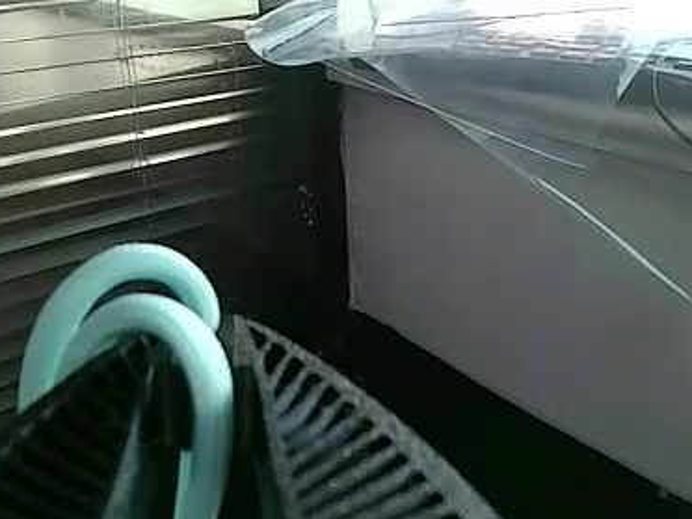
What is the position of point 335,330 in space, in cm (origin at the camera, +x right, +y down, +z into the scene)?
(-1.0, 6.9, 83.3)

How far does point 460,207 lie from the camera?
68.6cm

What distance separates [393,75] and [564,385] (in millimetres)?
268

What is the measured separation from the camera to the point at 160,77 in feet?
2.265

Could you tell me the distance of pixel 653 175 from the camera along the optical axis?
0.526 meters

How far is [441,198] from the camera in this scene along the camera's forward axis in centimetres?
70.0

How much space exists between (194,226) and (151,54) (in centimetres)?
16.2

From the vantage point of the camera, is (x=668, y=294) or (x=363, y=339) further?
(x=363, y=339)

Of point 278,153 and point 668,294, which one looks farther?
point 278,153

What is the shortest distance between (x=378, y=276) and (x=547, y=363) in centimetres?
20.1

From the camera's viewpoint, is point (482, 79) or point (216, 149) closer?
point (482, 79)

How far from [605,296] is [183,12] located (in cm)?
39.8

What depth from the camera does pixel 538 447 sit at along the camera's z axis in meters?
0.665

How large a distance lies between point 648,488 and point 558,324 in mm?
125

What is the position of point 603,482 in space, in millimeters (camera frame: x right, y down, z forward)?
(182, 158, 629)

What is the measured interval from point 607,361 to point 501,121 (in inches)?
7.77

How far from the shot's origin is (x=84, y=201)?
0.679 m

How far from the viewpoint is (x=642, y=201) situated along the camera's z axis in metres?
0.540

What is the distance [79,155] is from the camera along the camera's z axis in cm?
66.5

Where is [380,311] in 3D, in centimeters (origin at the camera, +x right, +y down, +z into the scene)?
(3.3, 5.0, 82.7)

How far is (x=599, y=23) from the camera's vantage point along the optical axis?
1.761 feet
